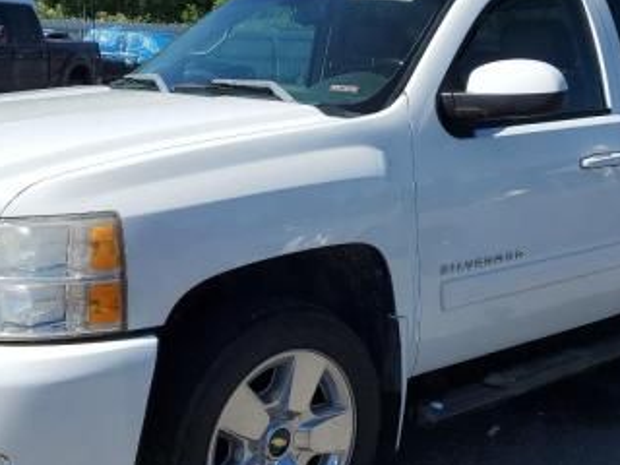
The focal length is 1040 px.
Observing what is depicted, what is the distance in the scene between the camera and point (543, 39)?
4036 millimetres

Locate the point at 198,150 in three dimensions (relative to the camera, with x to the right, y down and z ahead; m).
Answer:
(-0.31, -0.23, 2.89)

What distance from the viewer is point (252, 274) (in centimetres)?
310

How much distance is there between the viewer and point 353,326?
11.2 ft

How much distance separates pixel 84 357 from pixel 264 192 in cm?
69

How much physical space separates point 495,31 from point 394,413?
4.71 feet

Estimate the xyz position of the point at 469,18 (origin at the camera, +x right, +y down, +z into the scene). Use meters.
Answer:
(0.57, -0.76, 3.67)

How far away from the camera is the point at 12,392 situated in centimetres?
256

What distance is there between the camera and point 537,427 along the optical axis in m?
4.47

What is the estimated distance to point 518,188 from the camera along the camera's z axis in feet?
11.9

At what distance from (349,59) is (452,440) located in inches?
65.0

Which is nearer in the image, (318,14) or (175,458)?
(175,458)

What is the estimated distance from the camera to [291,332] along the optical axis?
3008 millimetres

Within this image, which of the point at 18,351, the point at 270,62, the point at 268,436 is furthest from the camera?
the point at 270,62

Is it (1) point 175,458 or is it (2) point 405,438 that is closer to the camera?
(1) point 175,458

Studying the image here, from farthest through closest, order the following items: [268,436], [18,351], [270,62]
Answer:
[270,62] > [268,436] > [18,351]

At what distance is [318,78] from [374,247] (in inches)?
30.1

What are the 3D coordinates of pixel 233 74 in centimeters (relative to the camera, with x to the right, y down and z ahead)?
(-29, -60, 396)

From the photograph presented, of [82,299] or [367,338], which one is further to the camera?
[367,338]

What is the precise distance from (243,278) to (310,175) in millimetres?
364

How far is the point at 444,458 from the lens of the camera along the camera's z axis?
4115 millimetres

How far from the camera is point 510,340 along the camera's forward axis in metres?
3.83

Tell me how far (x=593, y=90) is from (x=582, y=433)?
4.77 ft
